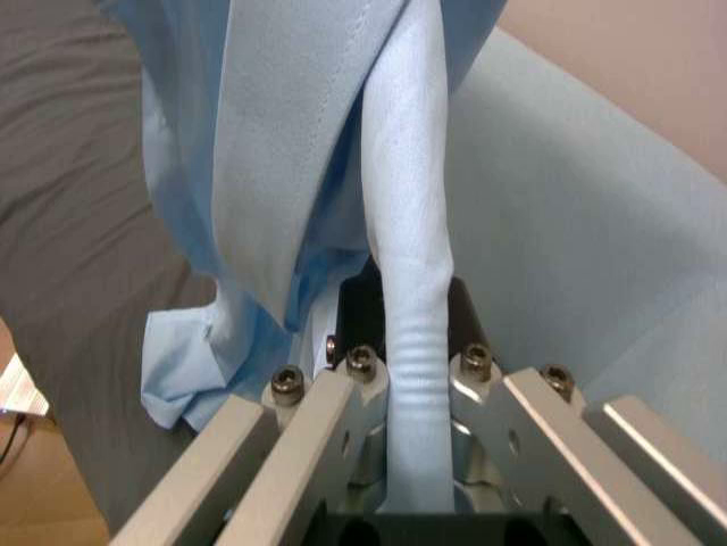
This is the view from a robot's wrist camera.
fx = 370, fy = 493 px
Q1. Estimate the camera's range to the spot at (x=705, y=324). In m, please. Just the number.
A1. 0.463

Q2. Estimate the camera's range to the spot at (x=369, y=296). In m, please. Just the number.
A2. 0.119

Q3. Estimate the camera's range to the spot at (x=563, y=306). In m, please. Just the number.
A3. 0.632

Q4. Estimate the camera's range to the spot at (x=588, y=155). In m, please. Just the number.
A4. 0.548

